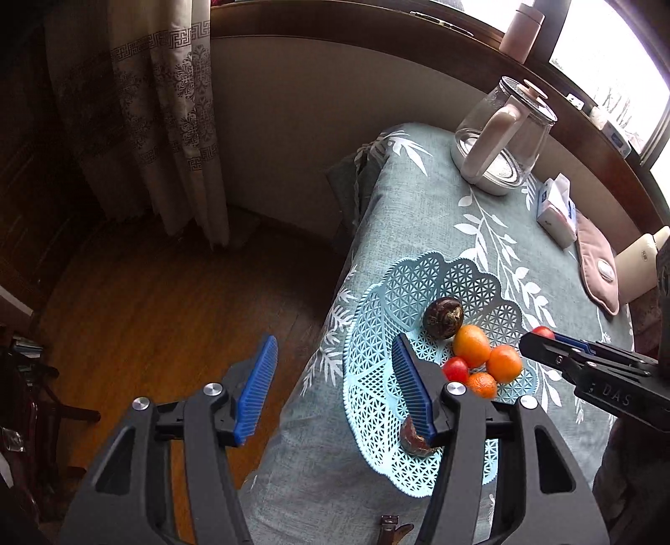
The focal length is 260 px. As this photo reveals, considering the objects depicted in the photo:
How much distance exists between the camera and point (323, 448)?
185 mm

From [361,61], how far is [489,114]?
1.079ft

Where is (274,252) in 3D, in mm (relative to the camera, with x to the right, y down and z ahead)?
(-243, -95, 1062)

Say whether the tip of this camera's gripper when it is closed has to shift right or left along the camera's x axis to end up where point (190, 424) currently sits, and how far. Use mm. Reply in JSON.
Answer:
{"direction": "left", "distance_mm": 40}

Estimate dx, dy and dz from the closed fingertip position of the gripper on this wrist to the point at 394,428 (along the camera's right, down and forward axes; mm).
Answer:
(52, 95, 55)

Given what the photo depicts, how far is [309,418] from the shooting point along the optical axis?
200 mm

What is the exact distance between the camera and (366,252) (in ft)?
0.899

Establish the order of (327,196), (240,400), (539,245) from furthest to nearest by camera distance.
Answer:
(327,196) > (539,245) > (240,400)

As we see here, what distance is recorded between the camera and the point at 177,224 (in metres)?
0.982

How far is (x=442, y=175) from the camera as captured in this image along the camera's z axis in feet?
1.161

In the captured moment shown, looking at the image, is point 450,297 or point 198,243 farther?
point 198,243

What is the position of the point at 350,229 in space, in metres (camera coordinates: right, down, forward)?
(0.046, -0.116, 0.654)

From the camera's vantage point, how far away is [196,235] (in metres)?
1.050

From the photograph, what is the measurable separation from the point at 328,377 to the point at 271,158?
77.3 centimetres

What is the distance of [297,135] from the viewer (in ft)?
2.224

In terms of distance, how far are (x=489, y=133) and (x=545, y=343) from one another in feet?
0.877

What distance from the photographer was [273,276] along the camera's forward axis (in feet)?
3.321

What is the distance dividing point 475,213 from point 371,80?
1.332 ft

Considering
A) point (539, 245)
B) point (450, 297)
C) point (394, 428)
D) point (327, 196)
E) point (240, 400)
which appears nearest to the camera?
point (240, 400)

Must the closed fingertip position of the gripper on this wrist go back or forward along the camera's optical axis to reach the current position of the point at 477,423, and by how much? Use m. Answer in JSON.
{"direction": "back", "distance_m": 0.074}

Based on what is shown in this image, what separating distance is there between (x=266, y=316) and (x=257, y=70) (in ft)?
2.709

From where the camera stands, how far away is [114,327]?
0.810 meters

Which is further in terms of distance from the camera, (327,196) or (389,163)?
(327,196)

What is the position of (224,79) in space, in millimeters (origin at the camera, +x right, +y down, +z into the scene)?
(-318, -571, 546)

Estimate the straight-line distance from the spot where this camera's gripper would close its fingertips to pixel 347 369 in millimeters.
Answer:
43

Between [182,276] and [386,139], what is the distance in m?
0.939

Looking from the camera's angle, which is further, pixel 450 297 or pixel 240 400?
pixel 450 297
